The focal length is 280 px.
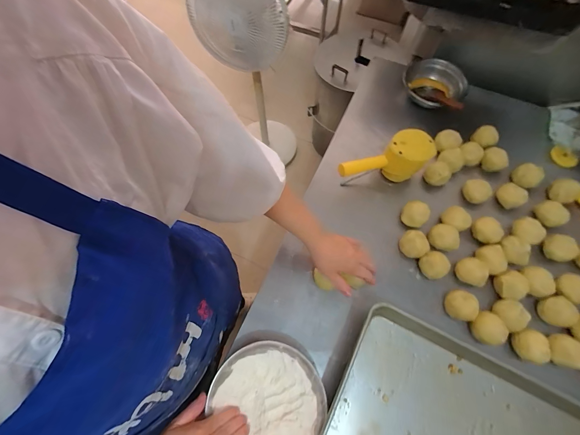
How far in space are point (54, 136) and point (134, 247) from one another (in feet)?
0.290

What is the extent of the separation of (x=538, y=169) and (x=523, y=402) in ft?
1.575

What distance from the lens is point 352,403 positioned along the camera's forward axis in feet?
1.533

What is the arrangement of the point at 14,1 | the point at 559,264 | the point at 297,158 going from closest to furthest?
the point at 14,1
the point at 559,264
the point at 297,158

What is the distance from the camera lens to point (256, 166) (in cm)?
35.2

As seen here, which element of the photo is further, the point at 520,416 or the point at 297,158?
the point at 297,158

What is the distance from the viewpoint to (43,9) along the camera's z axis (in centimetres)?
15.7

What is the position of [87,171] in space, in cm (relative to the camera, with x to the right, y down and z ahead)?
(-13.5, -3.1, 18.4)

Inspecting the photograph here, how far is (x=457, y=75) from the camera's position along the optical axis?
29.59 inches

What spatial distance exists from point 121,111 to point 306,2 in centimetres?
189.8

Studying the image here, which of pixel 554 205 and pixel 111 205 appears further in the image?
pixel 554 205

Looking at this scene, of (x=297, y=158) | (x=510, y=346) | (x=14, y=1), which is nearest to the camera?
(x=14, y=1)

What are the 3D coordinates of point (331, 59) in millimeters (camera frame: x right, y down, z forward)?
(178, -682, 1192)

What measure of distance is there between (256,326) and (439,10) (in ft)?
2.795

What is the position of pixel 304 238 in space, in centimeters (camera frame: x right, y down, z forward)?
(2.5, 3.6, 46.9)

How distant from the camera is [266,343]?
48.4 cm

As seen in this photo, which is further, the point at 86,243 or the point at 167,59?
the point at 167,59

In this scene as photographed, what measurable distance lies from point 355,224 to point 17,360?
62.0cm

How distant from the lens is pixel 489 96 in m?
0.807

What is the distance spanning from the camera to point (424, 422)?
0.462m

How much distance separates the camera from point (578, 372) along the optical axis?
0.489m

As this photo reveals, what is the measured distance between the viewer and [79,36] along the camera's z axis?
17.0 centimetres

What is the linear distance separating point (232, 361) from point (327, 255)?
245 millimetres
